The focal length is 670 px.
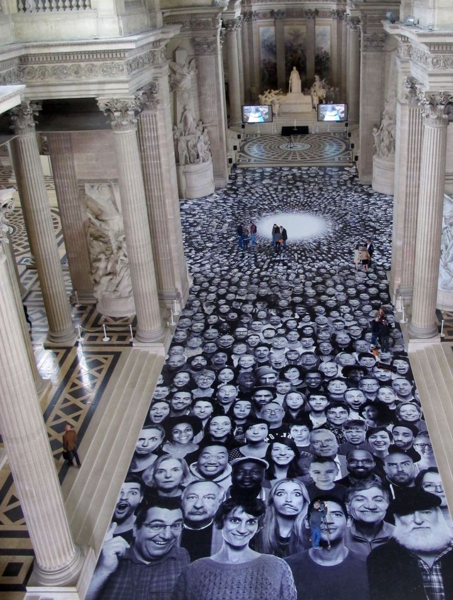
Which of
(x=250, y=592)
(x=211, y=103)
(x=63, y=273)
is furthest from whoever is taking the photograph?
(x=211, y=103)

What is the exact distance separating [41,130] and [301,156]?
22313 millimetres

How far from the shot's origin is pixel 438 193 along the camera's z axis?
1744cm

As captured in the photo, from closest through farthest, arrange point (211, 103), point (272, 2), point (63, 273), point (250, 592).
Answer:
1. point (250, 592)
2. point (63, 273)
3. point (211, 103)
4. point (272, 2)

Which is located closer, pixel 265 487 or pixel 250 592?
pixel 250 592

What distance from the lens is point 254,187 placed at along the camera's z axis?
3438cm

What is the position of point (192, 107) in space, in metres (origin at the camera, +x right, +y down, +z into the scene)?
(-1.59, -9.09, 31.83)

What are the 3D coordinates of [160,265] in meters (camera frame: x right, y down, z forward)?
(-2.09, -1.10, 21.20)

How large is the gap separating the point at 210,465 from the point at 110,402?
3.42m

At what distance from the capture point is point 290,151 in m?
39.7

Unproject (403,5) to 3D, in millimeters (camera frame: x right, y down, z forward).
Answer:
(4822, -8009, 18375)

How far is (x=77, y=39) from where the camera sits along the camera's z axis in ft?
51.2

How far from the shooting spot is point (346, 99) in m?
47.8

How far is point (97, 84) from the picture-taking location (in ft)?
51.9

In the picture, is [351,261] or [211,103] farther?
[211,103]

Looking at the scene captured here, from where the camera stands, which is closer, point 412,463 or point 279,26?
point 412,463

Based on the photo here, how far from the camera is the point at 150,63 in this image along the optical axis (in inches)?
711

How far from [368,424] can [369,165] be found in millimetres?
19790

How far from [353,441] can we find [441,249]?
7.29 m

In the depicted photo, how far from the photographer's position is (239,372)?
61.8ft

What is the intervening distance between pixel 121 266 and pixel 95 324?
2.00 m

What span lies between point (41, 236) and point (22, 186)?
1423 mm

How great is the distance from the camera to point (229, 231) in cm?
2898
